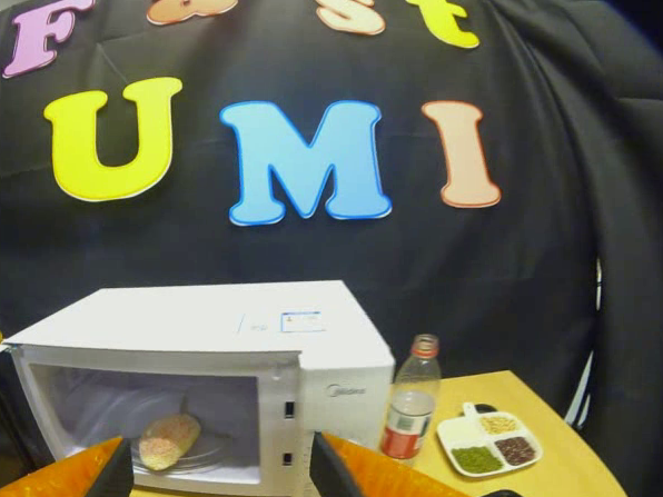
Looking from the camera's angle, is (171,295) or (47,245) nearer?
(171,295)

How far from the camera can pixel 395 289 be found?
0.765 meters

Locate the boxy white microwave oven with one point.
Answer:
[215, 376]

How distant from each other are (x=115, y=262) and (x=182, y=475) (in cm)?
53.5

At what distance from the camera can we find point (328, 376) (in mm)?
271

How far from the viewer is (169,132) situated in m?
0.667

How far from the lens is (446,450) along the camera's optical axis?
425 mm

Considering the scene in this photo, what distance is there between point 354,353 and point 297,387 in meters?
0.061

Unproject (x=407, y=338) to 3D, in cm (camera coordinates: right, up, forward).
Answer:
(17.9, -21.7, 76.9)

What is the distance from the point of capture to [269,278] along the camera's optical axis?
0.719 metres

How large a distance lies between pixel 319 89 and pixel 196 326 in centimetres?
64.5

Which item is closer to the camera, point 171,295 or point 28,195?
point 171,295

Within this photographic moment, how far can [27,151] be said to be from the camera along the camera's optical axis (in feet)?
1.924

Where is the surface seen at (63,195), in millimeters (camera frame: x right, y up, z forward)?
(-572, 159, 621)

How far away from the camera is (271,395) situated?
29.5 cm

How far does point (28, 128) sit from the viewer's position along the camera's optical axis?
23.01 inches

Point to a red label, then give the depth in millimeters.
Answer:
(402,443), 391 millimeters

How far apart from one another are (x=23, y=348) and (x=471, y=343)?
2.818ft
